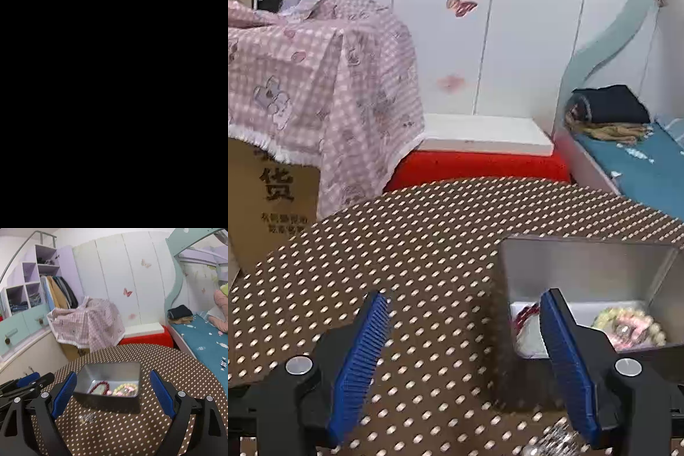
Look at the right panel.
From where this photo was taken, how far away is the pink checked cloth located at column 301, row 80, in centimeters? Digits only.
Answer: 69.7
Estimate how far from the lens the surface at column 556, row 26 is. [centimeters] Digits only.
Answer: 135.3
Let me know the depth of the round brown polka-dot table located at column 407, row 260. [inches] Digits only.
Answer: 12.3
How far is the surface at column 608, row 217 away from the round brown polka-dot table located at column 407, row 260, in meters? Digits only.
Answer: 0.236
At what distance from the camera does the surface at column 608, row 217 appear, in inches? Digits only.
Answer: 15.4
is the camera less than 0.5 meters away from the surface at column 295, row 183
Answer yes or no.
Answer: no
